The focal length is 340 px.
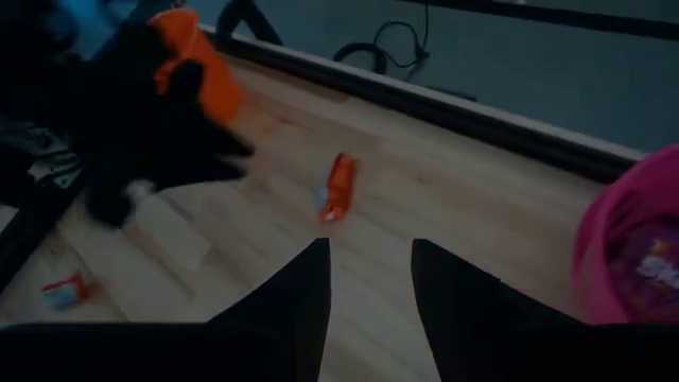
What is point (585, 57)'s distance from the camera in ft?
4.084

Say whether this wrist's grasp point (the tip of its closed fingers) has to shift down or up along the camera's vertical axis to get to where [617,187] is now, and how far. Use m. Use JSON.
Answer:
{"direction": "up", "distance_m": 0.022}

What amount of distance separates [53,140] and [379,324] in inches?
25.75

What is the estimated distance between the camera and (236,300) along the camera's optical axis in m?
0.384

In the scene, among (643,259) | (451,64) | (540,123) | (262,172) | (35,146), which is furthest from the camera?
(451,64)

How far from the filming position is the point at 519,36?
1.379 meters

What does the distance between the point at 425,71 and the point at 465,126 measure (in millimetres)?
1225

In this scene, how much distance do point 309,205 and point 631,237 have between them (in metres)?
0.297

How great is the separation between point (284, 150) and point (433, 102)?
0.630 ft

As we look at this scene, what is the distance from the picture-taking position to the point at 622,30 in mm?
1239

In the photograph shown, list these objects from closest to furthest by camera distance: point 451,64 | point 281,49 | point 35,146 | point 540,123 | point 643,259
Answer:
point 643,259 → point 540,123 → point 281,49 → point 35,146 → point 451,64

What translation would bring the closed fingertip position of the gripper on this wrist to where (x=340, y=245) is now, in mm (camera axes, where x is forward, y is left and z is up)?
(257, 13, -37)

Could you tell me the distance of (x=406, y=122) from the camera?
397 mm

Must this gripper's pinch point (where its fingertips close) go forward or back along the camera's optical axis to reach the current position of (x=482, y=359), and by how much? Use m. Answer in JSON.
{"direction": "back", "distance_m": 0.045}

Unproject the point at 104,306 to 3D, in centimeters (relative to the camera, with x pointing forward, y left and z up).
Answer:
(44.9, 31.3, -14.8)

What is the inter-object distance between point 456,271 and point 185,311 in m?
0.403

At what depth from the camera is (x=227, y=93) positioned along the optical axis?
19.02 inches

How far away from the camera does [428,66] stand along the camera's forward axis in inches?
58.13

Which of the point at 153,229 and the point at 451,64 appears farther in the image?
the point at 451,64

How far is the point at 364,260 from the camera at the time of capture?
350 millimetres

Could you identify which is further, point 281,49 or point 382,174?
point 281,49

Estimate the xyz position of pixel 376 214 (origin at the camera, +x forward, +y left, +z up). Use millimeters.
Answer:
(366, -36, -23)

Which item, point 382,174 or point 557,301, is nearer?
point 557,301

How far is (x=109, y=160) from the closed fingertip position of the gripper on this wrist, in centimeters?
21.9

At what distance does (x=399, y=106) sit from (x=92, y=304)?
0.476 metres

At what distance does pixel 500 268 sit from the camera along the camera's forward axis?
0.304m

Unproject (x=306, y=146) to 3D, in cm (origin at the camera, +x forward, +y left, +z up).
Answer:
(43.5, 4.5, 5.8)
